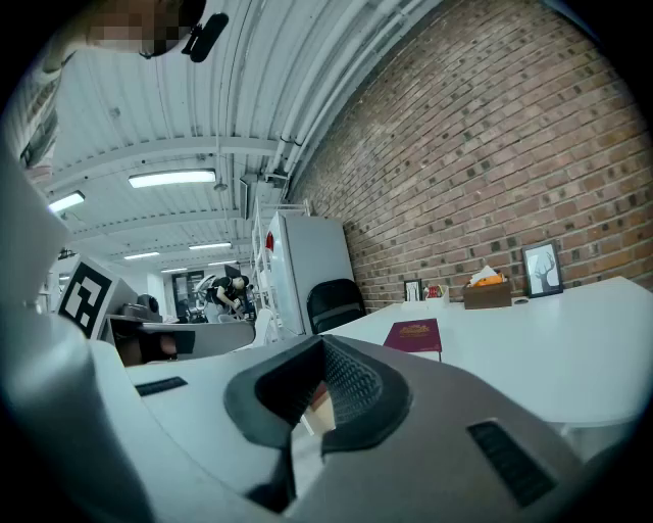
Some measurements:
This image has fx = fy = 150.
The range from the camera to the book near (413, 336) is 38.5 centimetres.
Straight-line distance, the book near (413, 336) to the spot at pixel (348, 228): 111.6 centimetres.
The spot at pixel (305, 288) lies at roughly 104.6 centimetres from the camera.
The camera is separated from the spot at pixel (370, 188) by 108.6 centimetres.
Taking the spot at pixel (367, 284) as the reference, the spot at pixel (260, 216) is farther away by 37.8 centimetres.
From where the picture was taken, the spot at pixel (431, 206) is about 72.6 centimetres away.
